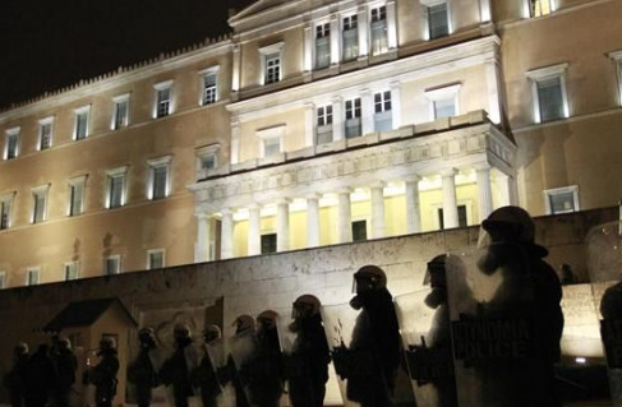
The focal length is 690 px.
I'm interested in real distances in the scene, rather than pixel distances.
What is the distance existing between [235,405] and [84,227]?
104 ft

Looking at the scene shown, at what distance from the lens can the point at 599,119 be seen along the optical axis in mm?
26186

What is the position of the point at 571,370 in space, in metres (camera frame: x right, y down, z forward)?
(4.90, 3.14, 13.22)

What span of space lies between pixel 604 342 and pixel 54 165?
4197cm

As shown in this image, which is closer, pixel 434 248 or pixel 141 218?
pixel 434 248

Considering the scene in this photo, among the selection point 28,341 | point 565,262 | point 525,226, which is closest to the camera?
point 525,226

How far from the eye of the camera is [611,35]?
87.1 ft

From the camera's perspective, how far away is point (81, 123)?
136 feet

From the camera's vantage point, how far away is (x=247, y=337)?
27.6ft

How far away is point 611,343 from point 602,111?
82.7 feet

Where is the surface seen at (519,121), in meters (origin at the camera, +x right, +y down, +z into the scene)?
(8.37, -3.30, 27.80)

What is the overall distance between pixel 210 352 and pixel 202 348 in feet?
3.04

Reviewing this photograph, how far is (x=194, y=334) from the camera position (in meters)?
21.6

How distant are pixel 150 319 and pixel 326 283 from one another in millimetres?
6636

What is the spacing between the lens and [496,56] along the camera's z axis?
91.8 feet

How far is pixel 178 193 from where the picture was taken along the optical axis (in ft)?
118

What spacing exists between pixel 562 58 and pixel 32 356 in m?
22.9

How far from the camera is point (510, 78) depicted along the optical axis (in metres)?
28.3

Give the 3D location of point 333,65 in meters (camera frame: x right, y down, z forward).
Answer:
(1.06, -6.37, 31.62)

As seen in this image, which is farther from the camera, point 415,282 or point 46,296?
point 46,296

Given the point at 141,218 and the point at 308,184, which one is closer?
the point at 308,184

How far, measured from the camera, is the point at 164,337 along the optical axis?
74.1 feet

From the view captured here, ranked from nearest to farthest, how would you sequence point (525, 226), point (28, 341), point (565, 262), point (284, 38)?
point (525, 226) → point (565, 262) → point (28, 341) → point (284, 38)
